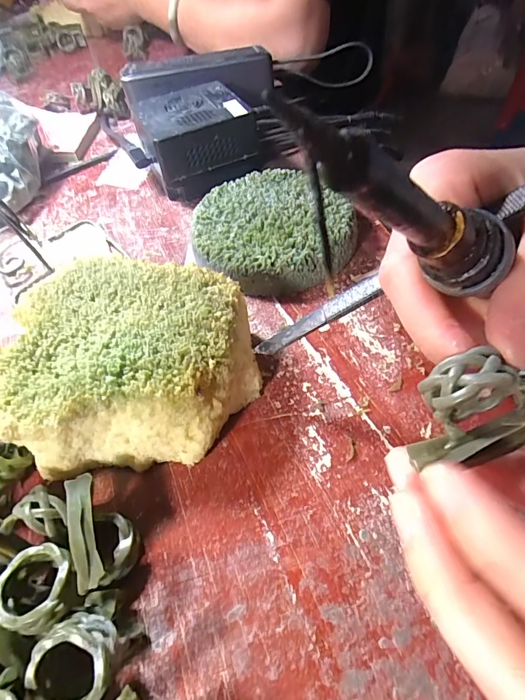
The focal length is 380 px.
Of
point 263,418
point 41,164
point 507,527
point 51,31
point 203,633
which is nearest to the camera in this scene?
point 507,527

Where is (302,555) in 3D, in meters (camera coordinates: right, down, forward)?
(0.015, 0.078, 0.147)

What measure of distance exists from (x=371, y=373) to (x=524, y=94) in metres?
1.825

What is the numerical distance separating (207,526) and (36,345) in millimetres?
106

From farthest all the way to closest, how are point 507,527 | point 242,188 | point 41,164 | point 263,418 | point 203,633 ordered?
point 41,164, point 242,188, point 263,418, point 203,633, point 507,527

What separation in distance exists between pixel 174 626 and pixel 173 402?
0.079 m

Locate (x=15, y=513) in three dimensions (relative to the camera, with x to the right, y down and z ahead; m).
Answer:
(-0.092, 0.061, 0.145)

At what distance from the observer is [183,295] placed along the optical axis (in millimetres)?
176

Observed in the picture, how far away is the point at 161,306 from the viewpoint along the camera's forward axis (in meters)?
0.174

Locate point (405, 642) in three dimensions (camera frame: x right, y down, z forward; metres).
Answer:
(0.048, 0.097, 0.129)

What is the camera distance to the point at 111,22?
0.504 metres

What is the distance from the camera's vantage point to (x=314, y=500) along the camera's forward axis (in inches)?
6.22

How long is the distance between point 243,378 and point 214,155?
18.9 cm

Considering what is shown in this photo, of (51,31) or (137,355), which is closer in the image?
(137,355)

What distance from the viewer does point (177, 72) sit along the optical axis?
315 millimetres

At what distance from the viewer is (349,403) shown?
182 millimetres

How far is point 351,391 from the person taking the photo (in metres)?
0.186

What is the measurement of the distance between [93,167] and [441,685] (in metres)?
0.404

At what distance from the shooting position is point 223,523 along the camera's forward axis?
15.7 centimetres

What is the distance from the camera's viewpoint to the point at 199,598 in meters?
0.143

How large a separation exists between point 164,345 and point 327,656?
0.125m

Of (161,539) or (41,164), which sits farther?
(41,164)
